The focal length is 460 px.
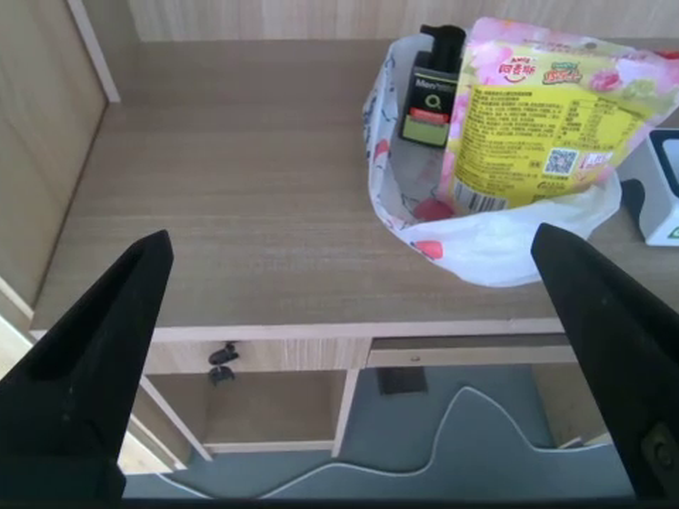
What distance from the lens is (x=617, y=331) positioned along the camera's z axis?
98 mm

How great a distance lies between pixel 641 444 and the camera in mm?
91

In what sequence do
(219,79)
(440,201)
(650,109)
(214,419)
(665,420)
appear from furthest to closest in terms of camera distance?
(214,419) > (219,79) > (440,201) > (650,109) > (665,420)

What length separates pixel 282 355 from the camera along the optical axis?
0.494 meters

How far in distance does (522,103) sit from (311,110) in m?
0.272

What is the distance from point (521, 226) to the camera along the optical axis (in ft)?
1.258

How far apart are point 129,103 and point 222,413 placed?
598 mm

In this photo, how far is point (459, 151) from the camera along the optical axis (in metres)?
0.444

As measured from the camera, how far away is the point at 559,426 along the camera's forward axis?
100.5 centimetres

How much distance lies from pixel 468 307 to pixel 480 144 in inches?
5.73

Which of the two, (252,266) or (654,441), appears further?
(252,266)

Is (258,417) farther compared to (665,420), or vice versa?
(258,417)

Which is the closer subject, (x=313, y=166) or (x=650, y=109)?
(x=650, y=109)

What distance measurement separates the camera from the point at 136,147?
52.5 cm

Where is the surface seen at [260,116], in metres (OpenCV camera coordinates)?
(-0.097, -0.168, 0.571)

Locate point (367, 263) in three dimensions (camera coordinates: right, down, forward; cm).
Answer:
(2.6, 1.0, 45.6)

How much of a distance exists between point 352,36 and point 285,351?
46.4 cm

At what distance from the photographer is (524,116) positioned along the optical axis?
398 mm

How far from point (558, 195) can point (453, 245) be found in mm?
133

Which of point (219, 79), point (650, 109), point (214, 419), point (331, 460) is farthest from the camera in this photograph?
point (331, 460)

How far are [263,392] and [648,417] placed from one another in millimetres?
898

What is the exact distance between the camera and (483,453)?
1.011 metres

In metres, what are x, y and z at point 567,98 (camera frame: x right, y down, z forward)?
(0.179, -0.123, 0.384)
